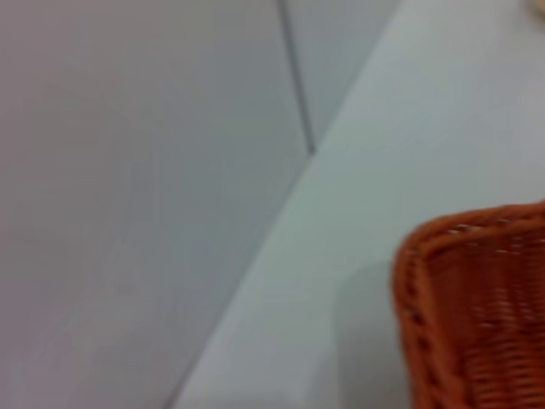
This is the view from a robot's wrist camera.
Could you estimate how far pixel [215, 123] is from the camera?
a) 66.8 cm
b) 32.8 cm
b) 32.8 cm
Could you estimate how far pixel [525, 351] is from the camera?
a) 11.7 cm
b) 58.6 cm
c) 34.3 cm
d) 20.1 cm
c) 34.3 cm
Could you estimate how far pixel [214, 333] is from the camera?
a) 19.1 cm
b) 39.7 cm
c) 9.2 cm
b) 39.7 cm
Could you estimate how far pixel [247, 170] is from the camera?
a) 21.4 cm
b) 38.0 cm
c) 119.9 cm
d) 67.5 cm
b) 38.0 cm
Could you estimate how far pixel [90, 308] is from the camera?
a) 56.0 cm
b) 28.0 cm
b) 28.0 cm
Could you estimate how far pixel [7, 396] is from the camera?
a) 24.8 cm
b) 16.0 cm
a) 24.8 cm
